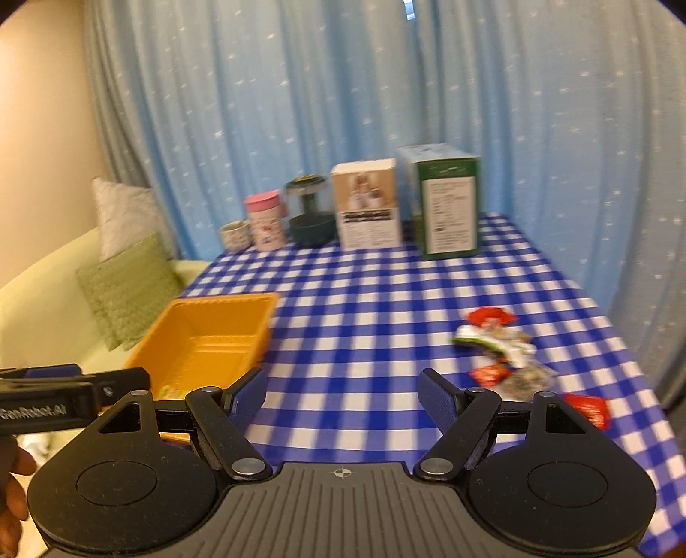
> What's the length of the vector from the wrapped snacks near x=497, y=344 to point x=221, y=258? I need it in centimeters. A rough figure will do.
70 centimeters
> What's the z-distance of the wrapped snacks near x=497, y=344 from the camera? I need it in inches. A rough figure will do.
15 inches
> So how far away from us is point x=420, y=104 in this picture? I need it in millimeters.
723 millimeters
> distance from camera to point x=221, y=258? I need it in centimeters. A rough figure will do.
81 centimeters
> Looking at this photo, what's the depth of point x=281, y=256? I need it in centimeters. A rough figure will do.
76 centimeters
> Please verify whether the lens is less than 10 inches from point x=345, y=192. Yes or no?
No
